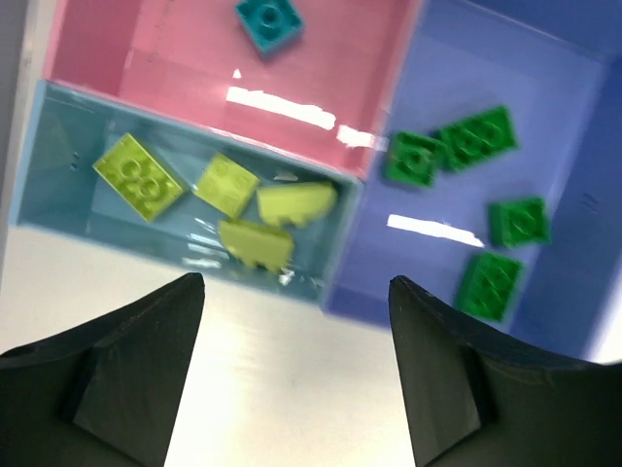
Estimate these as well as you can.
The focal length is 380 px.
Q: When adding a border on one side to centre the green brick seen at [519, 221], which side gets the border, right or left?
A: Right
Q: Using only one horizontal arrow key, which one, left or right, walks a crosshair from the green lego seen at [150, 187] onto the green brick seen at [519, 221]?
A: Right
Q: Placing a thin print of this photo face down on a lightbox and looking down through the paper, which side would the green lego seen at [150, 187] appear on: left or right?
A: Right
